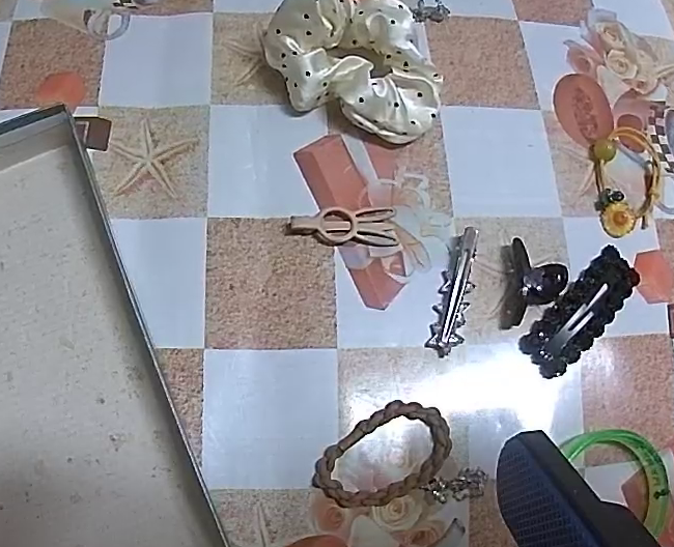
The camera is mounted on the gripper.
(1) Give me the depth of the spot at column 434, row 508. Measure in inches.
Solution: The spot at column 434, row 508 sits about 11.5 inches away.
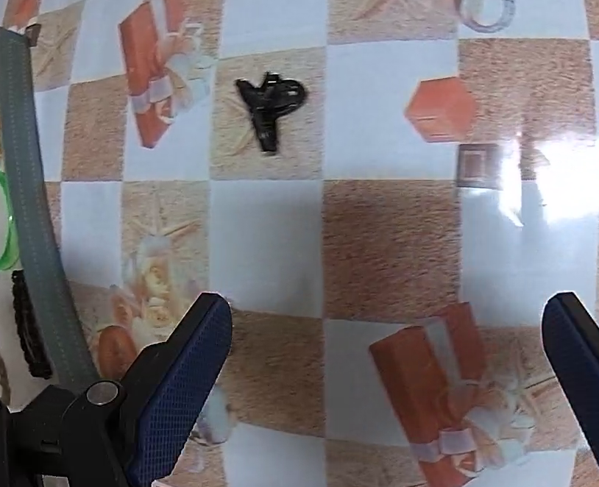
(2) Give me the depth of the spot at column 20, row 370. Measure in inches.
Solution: The spot at column 20, row 370 sits about 12.4 inches away.
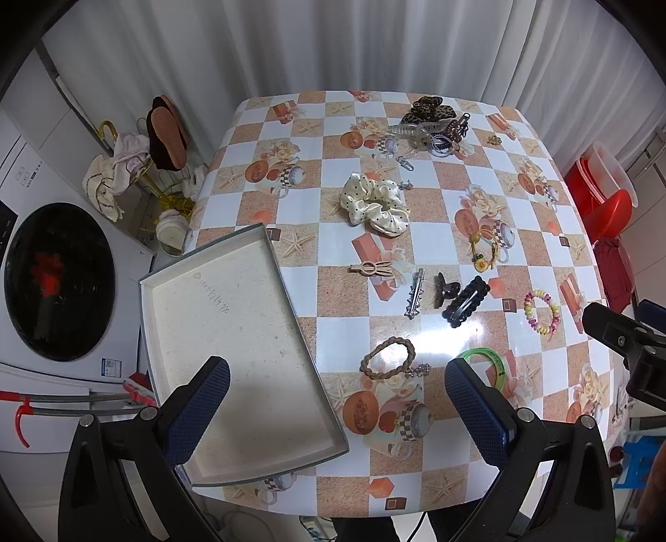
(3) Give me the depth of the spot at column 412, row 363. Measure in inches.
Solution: The spot at column 412, row 363 sits about 11.3 inches away.
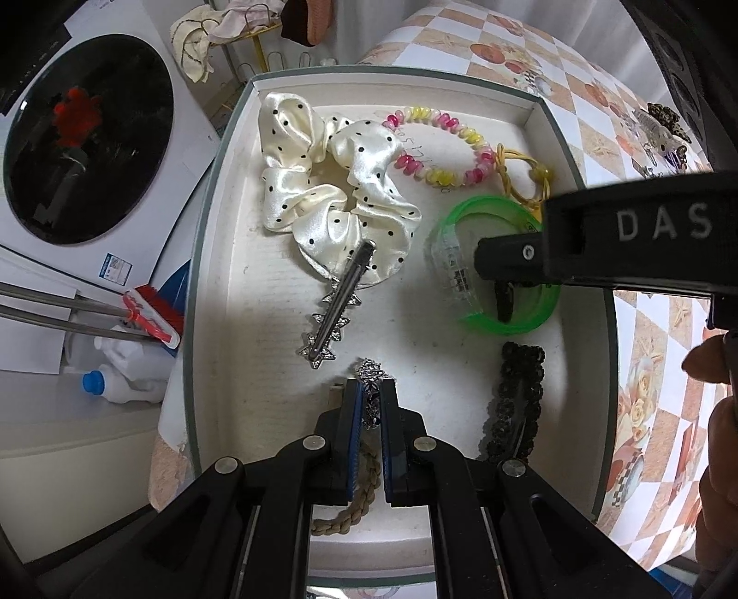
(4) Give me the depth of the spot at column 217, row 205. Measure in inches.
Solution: The spot at column 217, row 205 sits about 4.8 inches away.
